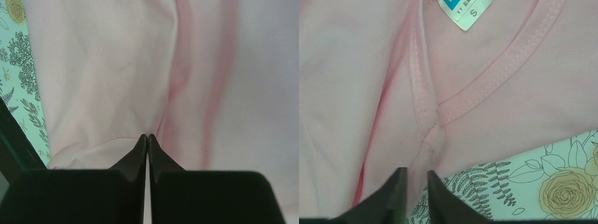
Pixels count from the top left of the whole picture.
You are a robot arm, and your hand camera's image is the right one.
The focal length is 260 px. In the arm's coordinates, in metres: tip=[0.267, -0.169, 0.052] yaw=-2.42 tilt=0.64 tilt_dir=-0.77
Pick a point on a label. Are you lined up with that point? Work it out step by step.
Label: pixel (464, 0)
Going straight down, the gripper lands at: (419, 156)
Offset right in the image ~ 0.026 m
Offset up in the image ~ 0.099 m
Image right, in the arm's axes = (cos(yaw), sin(yaw)) = (cos(-2.42), sin(-2.42)) = (-0.751, -0.661)
Image up, in the arm's axes = (-sin(yaw), cos(yaw)) = (0.661, -0.751)
Move = offset right * image right + offset up * image up = 0.026 * (-0.751, -0.661) + 0.099 * (0.661, -0.751) = (0.046, -0.092) m
Goal = tip + move = (0.267, -0.169) + (0.046, -0.092) = (0.313, -0.261) m
Distance to move = sqrt(0.046**2 + (-0.092)**2) = 0.103 m
Lined up (within 0.02 m)? 0.103 >= 0.02, so no
